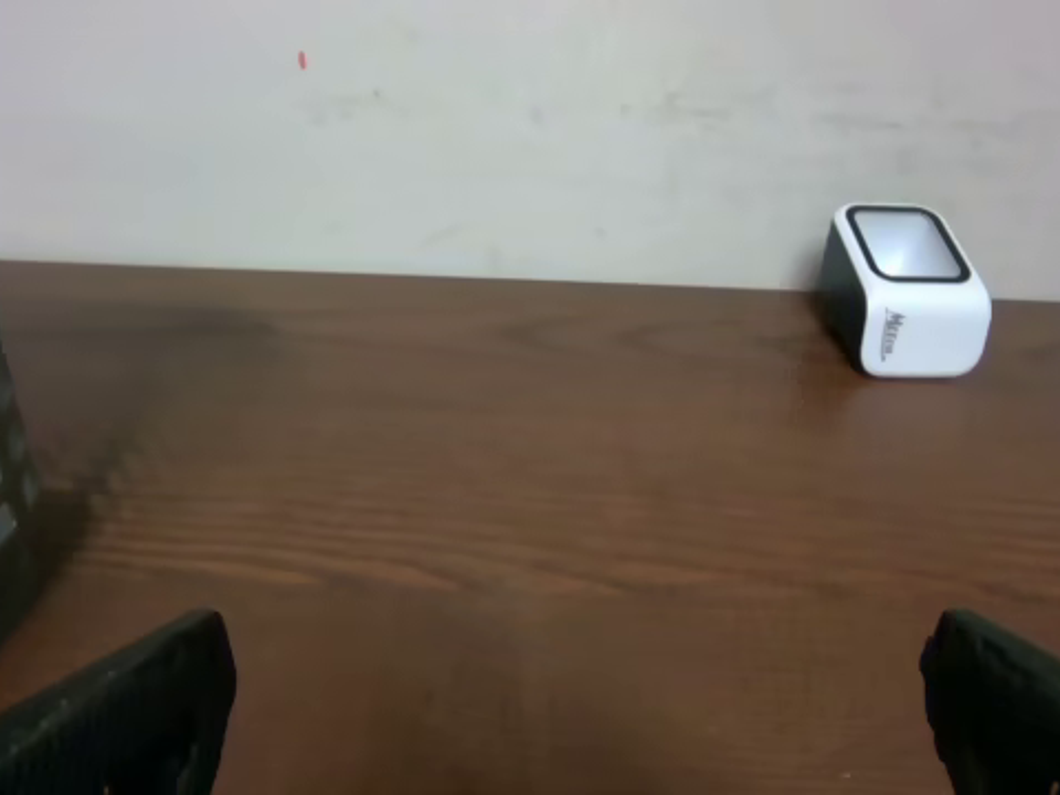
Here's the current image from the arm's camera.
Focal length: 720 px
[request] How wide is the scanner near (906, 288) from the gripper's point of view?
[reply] Around 131 millimeters.
